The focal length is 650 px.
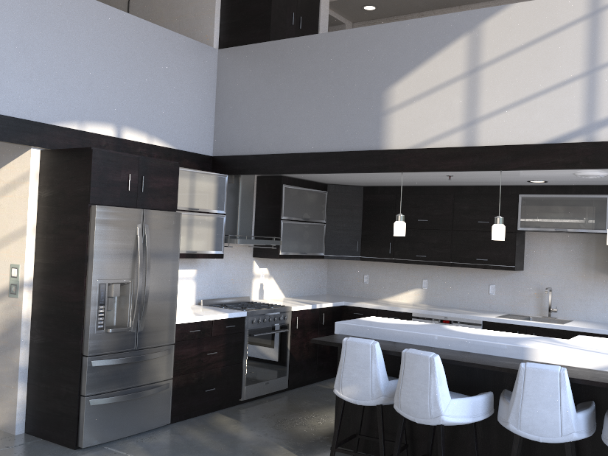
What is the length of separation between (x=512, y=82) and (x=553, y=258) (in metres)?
2.70

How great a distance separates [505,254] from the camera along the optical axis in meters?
6.96

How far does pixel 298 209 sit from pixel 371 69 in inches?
85.3

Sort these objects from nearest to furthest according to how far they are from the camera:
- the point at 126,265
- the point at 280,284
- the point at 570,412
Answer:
the point at 570,412 → the point at 126,265 → the point at 280,284

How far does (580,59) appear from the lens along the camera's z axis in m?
4.71

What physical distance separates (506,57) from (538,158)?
0.84 m

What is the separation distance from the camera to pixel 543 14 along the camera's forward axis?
488 cm

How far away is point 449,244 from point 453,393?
10.7 ft

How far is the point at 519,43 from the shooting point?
196 inches

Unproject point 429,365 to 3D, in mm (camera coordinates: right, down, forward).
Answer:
(759, 835, 3936)

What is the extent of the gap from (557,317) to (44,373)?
5023 mm

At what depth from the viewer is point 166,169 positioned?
5.37 metres

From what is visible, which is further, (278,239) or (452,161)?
(278,239)

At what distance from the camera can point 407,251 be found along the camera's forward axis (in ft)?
25.0

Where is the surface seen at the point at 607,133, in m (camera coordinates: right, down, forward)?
(2.16, -0.67, 4.59)

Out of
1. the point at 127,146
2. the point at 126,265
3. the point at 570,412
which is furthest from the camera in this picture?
the point at 127,146

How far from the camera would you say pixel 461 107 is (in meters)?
5.21

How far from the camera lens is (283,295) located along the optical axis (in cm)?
782

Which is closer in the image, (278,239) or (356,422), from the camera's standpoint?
(356,422)

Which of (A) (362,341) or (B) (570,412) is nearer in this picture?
(B) (570,412)

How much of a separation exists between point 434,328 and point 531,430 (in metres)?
1.35

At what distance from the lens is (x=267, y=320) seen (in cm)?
648

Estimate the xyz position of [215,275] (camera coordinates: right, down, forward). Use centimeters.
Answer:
(-92, 50, 682)
